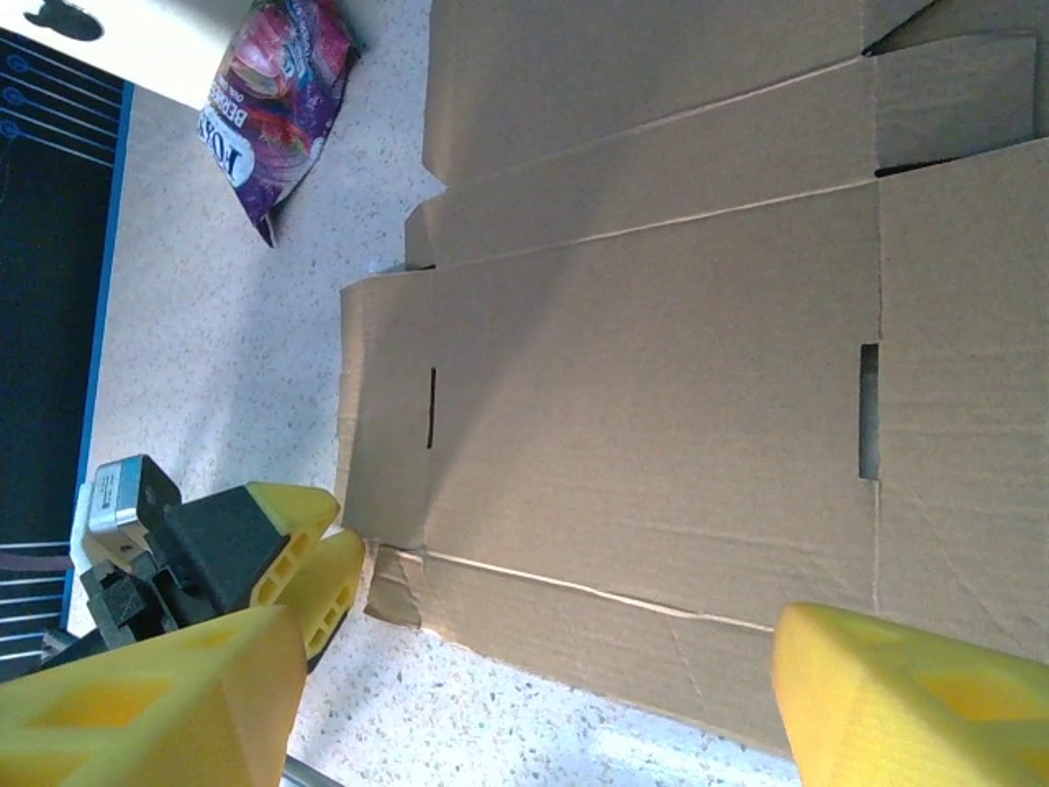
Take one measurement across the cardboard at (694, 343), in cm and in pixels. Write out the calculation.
Actual size ≈ 22.2 cm
Edges: (694, 113), (694, 720)
Size in pixels = 720 - 113 = 607 px
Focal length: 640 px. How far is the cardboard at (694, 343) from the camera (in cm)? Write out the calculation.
Distance from the camera = focal length · actual size / size in pixels = 640 · 22.2 / 607 = 23.4 cm
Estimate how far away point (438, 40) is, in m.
0.357
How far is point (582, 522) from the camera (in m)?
0.257
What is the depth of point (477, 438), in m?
0.300
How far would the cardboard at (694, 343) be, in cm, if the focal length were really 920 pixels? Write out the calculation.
Distance from the camera = focal length · actual size / size in pixels = 920 · 22.2 / 607 = 33.6 cm
